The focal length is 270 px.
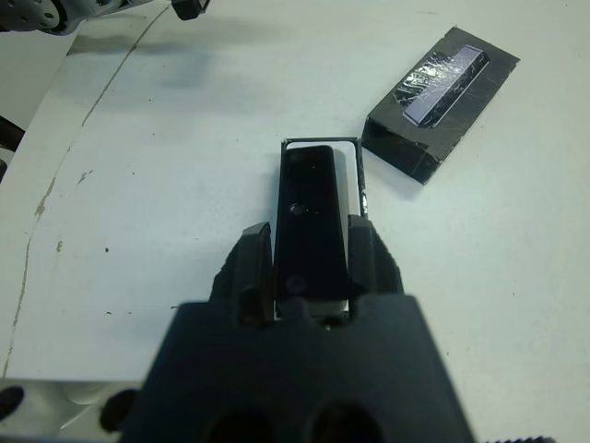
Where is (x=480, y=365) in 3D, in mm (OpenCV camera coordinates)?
(90, 66, 140)

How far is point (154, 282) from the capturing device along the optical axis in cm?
15.8

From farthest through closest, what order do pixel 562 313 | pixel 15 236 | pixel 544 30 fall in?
pixel 544 30 → pixel 15 236 → pixel 562 313

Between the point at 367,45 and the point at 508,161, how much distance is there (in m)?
0.139

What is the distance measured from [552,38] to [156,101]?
1.079ft

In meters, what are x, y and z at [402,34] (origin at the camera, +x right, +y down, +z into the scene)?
(0.081, -0.167, 0.224)

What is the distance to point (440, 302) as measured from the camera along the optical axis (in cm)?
15.1

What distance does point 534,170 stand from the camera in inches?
7.00

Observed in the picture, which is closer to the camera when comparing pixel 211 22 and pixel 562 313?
pixel 562 313

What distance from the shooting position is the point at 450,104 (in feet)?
0.553

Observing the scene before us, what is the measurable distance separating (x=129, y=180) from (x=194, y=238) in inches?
2.53

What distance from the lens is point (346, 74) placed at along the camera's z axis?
0.686ft

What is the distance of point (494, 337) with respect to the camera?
14.4 cm

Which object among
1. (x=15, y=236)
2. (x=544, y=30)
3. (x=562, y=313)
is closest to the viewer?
(x=562, y=313)

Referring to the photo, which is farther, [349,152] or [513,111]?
[513,111]

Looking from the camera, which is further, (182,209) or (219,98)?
(219,98)

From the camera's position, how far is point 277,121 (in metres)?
0.195

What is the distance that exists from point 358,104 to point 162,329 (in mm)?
193

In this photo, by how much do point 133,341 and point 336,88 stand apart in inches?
8.37

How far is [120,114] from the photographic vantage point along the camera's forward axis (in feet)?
0.658

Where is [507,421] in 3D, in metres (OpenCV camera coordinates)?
(0.099, 0.090, 0.131)

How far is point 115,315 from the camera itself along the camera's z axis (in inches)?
6.00

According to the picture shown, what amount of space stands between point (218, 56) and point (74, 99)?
11.7 centimetres
